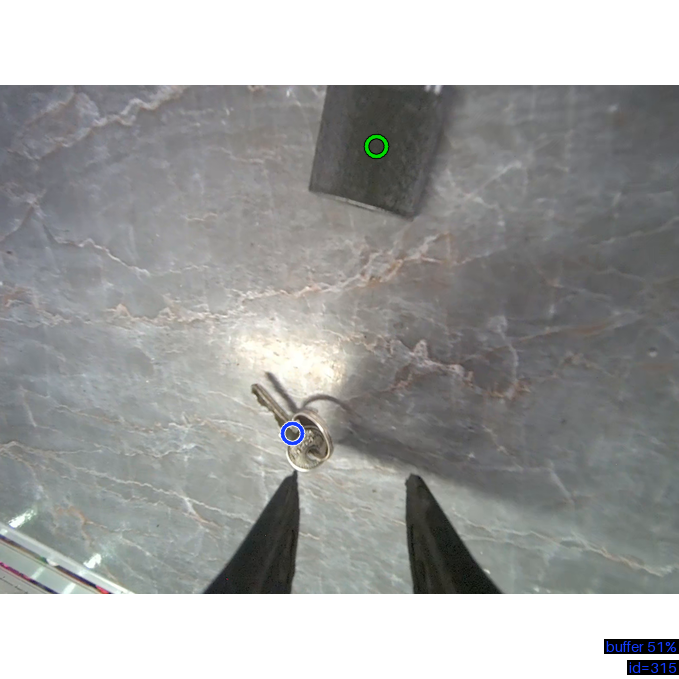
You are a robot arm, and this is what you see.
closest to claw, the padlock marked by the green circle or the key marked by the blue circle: the key
